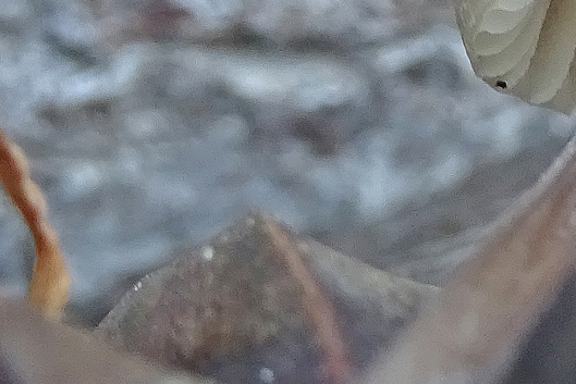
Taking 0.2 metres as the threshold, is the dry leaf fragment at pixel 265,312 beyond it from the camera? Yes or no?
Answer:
No.
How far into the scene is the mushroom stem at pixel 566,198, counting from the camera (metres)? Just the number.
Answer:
0.075
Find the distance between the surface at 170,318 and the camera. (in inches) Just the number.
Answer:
2.9
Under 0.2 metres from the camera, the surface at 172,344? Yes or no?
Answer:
Yes.
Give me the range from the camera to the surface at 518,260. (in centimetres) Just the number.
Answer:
7.0
